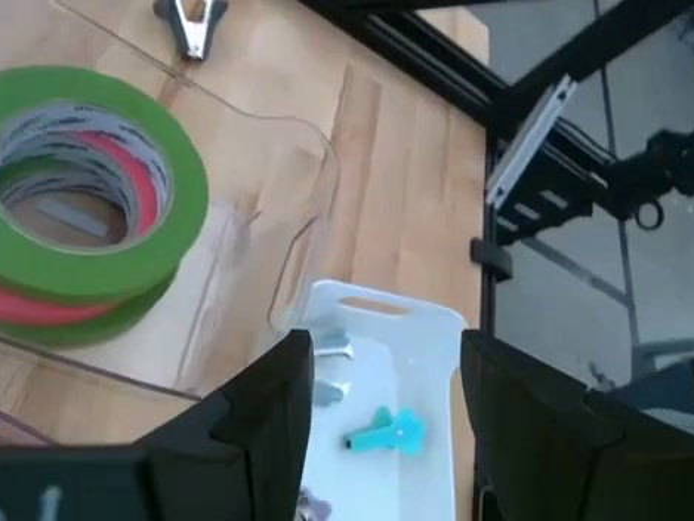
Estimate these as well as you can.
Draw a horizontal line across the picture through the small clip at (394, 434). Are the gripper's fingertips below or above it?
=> The gripper's fingertips appear above the small clip at (394, 434) in the picture.
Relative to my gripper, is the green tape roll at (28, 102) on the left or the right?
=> Left, no doubt.
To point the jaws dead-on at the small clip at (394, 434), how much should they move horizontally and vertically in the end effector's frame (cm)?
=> It's 2.2 cm to the right and 16.7 cm down in the gripper's frame.
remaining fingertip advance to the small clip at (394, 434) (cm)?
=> Approximately 18.1 cm.
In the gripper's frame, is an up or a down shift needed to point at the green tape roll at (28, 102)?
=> Shift up.
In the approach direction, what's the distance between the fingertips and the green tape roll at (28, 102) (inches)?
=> 5.7 in from the fingertips.
